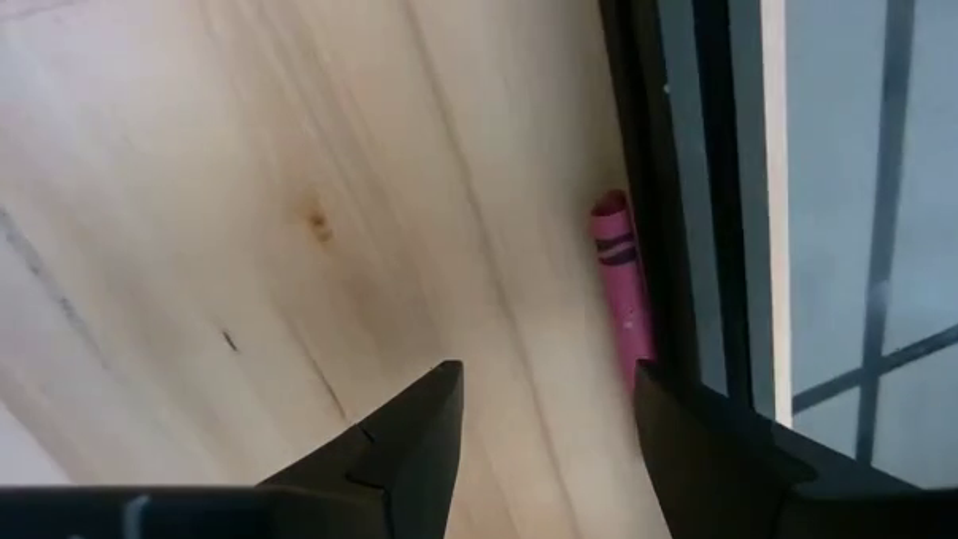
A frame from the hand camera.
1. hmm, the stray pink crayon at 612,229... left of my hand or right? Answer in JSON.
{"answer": "right"}
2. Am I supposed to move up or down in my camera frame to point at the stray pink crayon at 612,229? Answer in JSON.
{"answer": "up"}
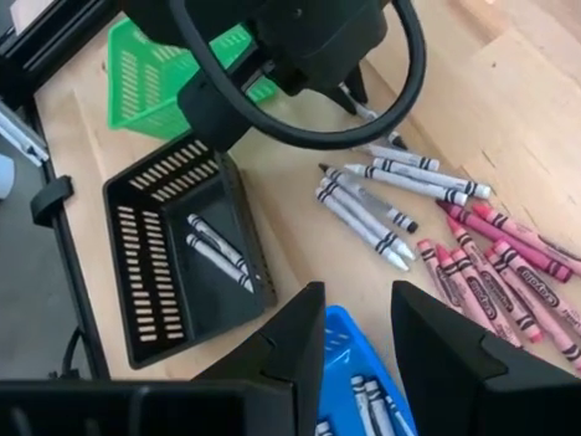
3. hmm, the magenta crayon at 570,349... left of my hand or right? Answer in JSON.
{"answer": "right"}
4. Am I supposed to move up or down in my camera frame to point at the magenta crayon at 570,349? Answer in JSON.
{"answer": "down"}
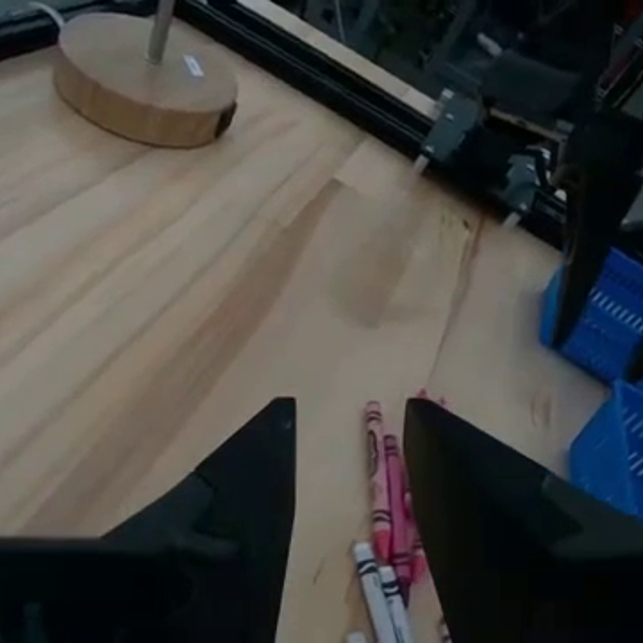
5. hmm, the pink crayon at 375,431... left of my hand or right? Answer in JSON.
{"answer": "right"}
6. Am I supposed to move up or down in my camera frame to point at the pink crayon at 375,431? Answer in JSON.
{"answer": "down"}
